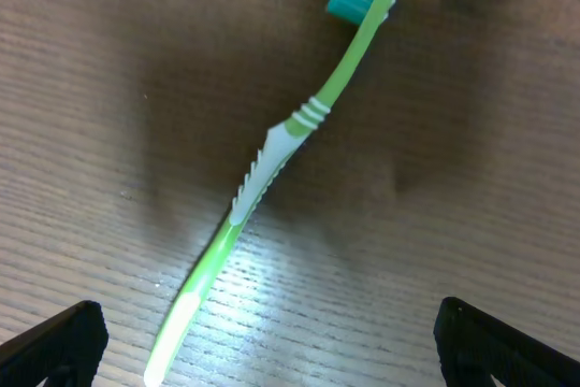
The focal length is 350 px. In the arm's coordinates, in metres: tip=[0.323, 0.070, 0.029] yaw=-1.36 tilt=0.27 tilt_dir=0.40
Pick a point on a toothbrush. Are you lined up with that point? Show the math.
Toothbrush: pixel (291, 132)
Spot straight below the gripper: (264, 261)
Error right in the image ~ 0.009 m
Error up in the image ~ 0.049 m
Image right, in the arm's axes = (cos(yaw), sin(yaw)) = (cos(-1.36), sin(-1.36)) = (0.209, -0.978)
Image up, in the arm's axes = (-sin(yaw), cos(yaw)) = (0.978, 0.209)
Move = error right * image right + error up * image up = 0.009 * (0.209, -0.978) + 0.049 * (0.978, 0.209) = (0.050, 0.001) m
Goal = tip + move = (0.323, 0.070) + (0.050, 0.001) = (0.373, 0.071) m
Distance to move = sqrt(0.050**2 + 0.001**2) = 0.050 m
Lined up (within 0.02 m)? 0.050 >= 0.02, so no
